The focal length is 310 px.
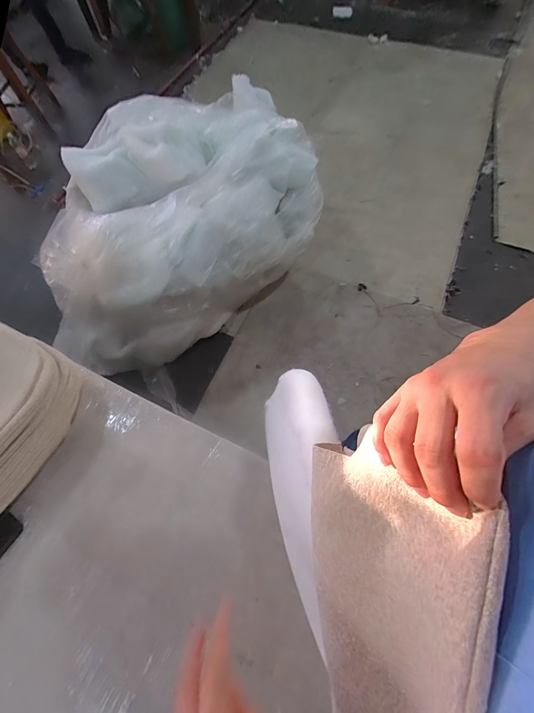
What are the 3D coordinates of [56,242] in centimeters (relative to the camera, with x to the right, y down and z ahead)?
(-78.6, -42.6, 114.2)

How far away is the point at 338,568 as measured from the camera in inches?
12.64

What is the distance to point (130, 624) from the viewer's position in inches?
19.78

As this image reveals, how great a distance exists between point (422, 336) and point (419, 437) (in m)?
1.425

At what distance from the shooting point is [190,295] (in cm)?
113.1

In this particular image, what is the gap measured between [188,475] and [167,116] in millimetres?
1467

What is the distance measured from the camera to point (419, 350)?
1449mm

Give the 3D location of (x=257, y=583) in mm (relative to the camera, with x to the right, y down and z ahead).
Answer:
(-15, 373, 503)

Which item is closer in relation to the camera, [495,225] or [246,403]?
[246,403]

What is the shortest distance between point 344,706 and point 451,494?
0.273m

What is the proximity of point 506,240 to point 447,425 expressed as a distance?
1953mm

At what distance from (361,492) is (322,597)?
0.425ft

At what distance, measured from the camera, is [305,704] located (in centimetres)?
43.9

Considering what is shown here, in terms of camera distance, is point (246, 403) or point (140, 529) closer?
point (140, 529)

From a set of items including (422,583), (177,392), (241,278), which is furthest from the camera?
(177,392)

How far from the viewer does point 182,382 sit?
140.7 cm

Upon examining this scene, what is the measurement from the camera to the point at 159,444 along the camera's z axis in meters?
0.602

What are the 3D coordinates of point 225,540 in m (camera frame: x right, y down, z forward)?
(-0.073, 0.321, 0.535)

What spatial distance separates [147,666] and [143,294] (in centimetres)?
93.4

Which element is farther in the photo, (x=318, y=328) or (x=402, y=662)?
(x=318, y=328)

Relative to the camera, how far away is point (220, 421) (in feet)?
4.579

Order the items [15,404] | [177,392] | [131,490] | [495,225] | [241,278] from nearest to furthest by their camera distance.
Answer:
1. [15,404]
2. [131,490]
3. [241,278]
4. [177,392]
5. [495,225]

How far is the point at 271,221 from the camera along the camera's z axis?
47.46 inches
